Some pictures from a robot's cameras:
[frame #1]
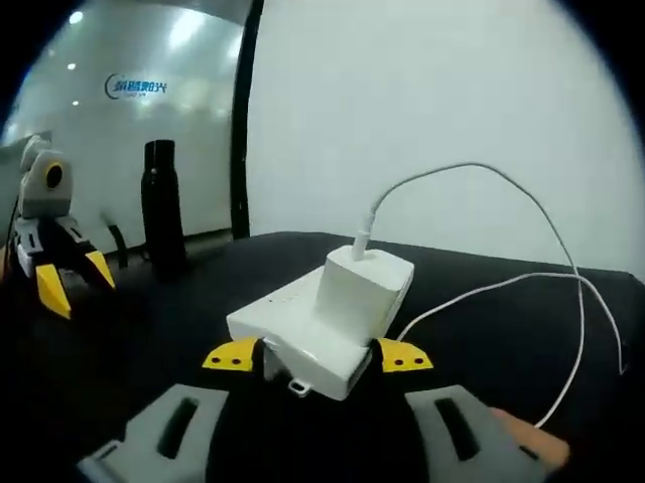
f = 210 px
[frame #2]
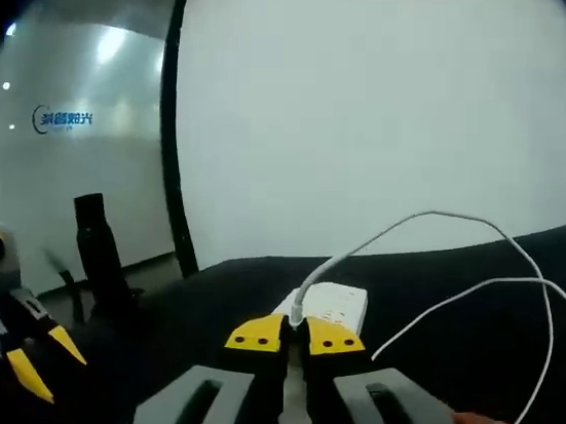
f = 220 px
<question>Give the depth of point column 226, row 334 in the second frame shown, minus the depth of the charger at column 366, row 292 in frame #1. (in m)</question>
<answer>0.133 m.</answer>
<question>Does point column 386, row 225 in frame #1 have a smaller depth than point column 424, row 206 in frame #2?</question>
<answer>No.</answer>
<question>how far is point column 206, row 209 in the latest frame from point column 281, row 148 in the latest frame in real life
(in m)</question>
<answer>Roughly 0.333 m.</answer>
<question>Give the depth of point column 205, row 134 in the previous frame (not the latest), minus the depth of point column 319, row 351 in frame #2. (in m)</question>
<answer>0.536 m.</answer>
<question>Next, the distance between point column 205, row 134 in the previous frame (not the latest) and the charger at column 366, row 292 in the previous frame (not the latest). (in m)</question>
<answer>Roughly 0.780 m.</answer>
